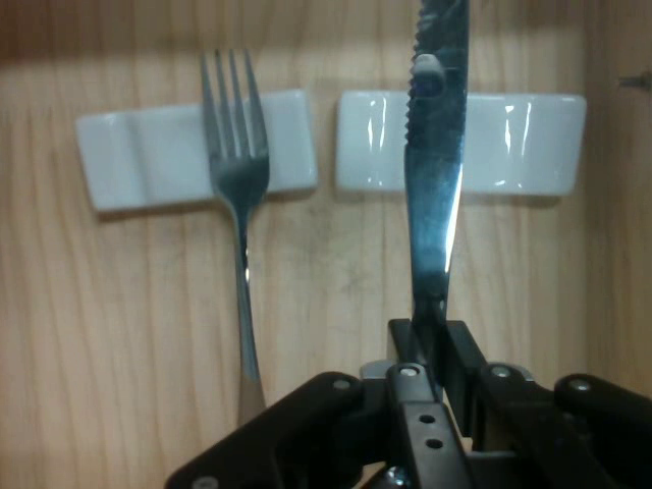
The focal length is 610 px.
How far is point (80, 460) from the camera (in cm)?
32.1
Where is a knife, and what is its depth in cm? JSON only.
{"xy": [440, 66], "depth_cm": 17.0}
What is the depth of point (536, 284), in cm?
30.2
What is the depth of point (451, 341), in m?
0.162
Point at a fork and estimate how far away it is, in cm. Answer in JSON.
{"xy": [238, 152], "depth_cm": 28.2}
